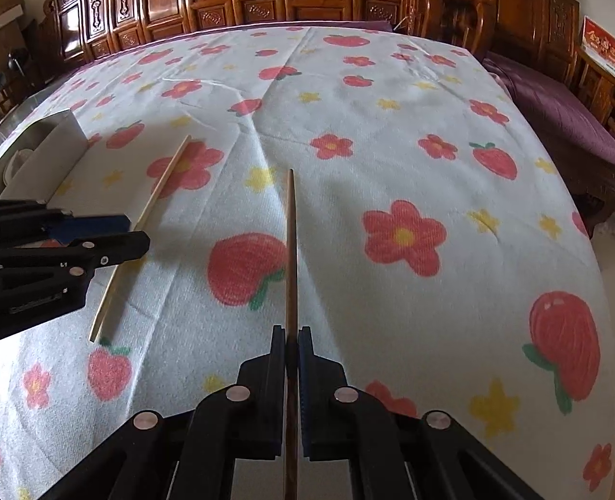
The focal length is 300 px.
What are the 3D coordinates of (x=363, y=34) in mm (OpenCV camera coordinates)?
(109, -400, 436)

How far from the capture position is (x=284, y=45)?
397mm

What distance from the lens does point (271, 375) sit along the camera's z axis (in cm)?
8.8

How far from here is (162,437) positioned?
0.06 metres

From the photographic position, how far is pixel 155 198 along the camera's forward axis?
0.663 feet

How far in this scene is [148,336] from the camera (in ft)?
0.47

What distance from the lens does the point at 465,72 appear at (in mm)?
349

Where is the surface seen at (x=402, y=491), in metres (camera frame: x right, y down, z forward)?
(0.021, 0.049, 0.043)

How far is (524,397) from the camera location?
11.5cm

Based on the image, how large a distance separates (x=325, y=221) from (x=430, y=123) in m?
0.17

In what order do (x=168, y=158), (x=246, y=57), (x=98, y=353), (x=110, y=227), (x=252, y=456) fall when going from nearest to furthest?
(x=252, y=456) → (x=98, y=353) → (x=110, y=227) → (x=168, y=158) → (x=246, y=57)

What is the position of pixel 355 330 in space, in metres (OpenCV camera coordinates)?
(0.025, 0.040, 0.145)

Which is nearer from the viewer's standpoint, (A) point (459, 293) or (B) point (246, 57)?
(A) point (459, 293)

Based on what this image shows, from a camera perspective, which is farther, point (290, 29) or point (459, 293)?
point (290, 29)

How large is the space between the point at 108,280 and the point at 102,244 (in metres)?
0.04

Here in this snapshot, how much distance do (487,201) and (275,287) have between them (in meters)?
0.17

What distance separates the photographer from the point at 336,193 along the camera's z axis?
19.8 centimetres

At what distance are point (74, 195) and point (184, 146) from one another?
123 mm

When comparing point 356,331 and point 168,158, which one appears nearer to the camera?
point 356,331

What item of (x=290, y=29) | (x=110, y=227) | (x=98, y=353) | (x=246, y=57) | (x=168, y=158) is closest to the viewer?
(x=98, y=353)

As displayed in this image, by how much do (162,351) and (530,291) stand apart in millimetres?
226

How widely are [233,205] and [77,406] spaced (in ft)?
0.55

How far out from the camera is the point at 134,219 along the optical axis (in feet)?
0.63
